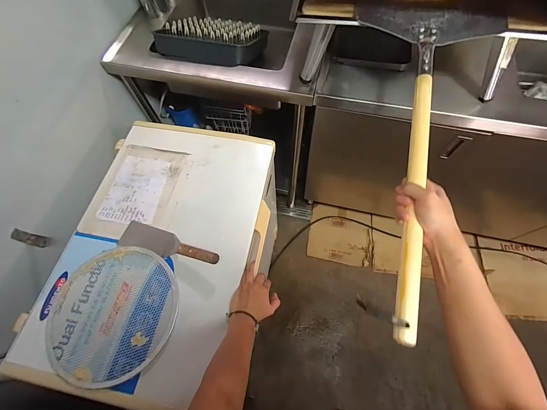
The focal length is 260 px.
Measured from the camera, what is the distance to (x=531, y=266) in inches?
54.28

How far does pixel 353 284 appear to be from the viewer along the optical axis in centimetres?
137.6

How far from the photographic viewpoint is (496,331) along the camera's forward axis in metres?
0.32

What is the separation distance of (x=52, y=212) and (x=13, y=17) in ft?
1.58

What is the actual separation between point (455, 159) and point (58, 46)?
164.8cm

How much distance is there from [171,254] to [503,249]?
1.68m

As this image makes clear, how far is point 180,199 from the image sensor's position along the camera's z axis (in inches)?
29.41

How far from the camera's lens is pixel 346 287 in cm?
137.3

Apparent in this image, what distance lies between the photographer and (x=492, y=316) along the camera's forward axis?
328 mm

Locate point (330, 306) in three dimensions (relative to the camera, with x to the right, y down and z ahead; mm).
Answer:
(290, 519, 1346)

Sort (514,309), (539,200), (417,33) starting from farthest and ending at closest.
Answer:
(514,309) > (539,200) > (417,33)

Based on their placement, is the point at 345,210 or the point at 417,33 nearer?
the point at 417,33

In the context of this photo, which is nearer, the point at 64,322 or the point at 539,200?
the point at 64,322

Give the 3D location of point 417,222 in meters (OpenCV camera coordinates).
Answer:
(0.210, 0.025, 0.385)

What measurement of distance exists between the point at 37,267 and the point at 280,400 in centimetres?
111.2

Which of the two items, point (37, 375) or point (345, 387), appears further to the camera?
point (345, 387)

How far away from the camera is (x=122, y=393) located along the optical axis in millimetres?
548

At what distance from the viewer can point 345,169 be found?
4.890 feet

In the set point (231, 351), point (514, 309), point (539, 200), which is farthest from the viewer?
point (514, 309)

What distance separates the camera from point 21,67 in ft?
1.91

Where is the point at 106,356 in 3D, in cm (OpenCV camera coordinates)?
(-36.6, 33.2, 57.9)

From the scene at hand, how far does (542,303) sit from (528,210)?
20.80 inches

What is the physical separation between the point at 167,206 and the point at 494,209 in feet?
4.93
